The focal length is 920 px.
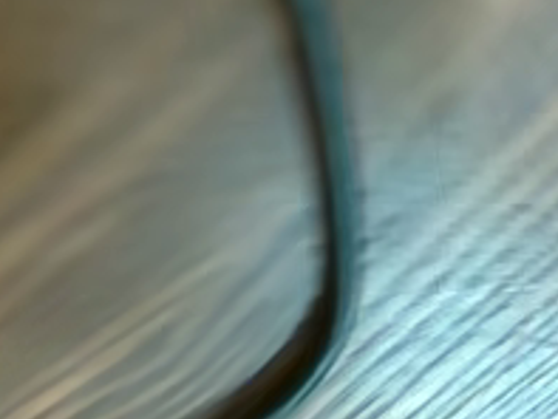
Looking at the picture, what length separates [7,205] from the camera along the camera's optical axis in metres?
0.13

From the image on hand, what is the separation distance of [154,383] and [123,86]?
0.05m

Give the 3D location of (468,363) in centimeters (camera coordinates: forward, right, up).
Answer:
(15.1, 3.0, -2.5)

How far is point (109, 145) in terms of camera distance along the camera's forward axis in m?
0.13

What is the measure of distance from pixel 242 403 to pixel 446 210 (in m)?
0.04

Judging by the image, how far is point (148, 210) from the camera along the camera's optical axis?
0.433ft

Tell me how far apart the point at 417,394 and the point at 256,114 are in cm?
5.6

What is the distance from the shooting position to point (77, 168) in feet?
0.42

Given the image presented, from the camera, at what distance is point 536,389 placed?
156mm

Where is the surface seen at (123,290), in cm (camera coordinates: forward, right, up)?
(13.7, -2.4, -1.2)

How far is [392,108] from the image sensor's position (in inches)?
5.16

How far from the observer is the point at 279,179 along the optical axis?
13.3 cm

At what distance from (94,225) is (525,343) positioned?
7.1 centimetres

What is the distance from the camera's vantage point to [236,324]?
0.14 meters

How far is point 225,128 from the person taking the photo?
12.8 centimetres

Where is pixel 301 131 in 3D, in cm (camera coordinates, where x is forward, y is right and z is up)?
(13.0, 0.3, 1.1)
